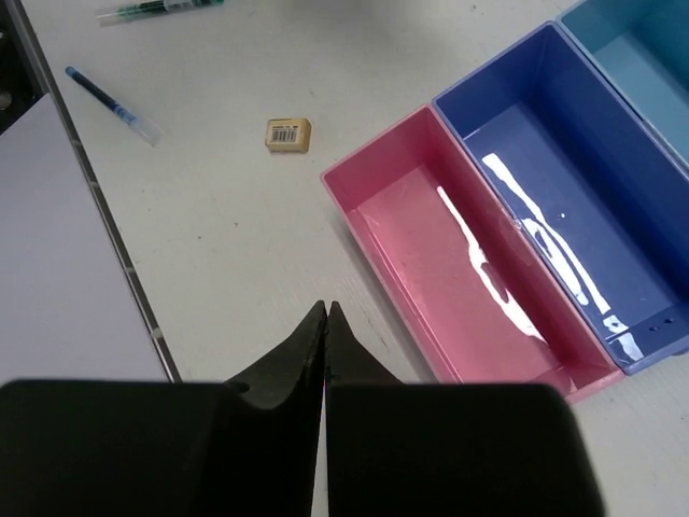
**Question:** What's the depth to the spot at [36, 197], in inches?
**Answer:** 16.0 inches.

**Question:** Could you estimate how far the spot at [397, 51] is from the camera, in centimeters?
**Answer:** 31.8 centimeters.

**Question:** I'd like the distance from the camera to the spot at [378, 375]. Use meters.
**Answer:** 0.085 meters.

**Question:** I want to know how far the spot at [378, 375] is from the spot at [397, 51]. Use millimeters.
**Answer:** 299 millimeters.

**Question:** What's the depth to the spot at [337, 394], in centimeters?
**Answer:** 3.3 centimeters.

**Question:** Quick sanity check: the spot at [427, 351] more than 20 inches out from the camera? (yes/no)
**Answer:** No.

